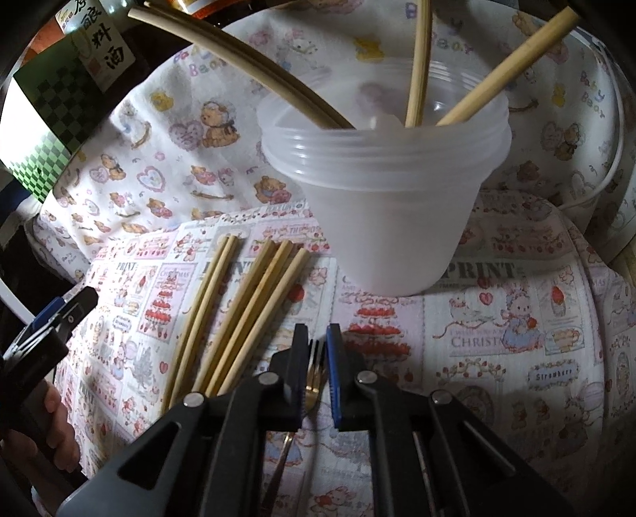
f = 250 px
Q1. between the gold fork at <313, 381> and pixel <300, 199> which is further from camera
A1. Pixel <300, 199>.

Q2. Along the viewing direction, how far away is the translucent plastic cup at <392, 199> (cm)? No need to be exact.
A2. Around 6 centimetres.

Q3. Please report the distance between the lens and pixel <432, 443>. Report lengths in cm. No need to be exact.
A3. Around 5 centimetres.

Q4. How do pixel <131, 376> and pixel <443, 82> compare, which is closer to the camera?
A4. Pixel <443, 82>.

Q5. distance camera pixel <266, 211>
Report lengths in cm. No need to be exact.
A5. Around 20 centimetres.

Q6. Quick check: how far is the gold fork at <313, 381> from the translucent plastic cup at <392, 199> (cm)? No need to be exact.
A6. Around 10 centimetres.

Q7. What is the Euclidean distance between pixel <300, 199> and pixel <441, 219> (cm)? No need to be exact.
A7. Around 14 centimetres.

